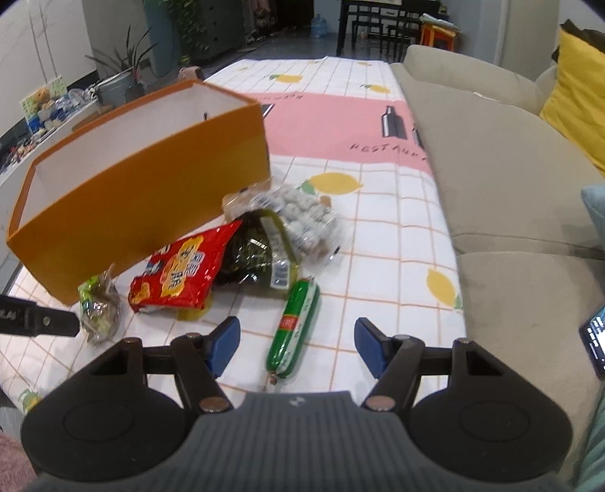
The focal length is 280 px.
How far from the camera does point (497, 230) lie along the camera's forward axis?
306mm

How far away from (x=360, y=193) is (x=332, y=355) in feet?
0.657

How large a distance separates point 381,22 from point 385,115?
346.4 cm

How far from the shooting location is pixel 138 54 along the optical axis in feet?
5.742

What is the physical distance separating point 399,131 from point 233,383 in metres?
0.447

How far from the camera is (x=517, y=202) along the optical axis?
13.04 inches

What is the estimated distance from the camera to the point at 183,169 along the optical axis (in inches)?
9.85

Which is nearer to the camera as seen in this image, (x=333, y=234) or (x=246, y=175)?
(x=333, y=234)

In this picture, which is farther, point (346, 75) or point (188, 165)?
point (346, 75)

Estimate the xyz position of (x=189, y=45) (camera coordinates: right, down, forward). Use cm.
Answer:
(-115.9, -223.3, 224.2)

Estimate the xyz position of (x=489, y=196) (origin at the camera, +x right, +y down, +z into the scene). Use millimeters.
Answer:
(280, -87, 343)

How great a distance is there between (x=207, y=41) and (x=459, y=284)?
3253mm

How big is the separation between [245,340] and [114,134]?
0.366m

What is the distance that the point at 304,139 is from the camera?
0.426m

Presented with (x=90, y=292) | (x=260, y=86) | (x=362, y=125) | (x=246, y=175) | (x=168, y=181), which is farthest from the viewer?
(x=260, y=86)

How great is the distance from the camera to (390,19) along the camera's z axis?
2.363m

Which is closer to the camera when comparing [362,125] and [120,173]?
[120,173]

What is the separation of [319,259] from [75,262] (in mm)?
245

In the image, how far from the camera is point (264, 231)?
247 mm

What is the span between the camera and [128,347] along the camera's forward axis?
7.7cm

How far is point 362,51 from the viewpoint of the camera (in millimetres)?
2844

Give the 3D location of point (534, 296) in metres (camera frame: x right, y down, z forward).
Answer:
(0.266, 0.046, 0.234)

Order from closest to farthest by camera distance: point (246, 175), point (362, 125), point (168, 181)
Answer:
1. point (168, 181)
2. point (246, 175)
3. point (362, 125)
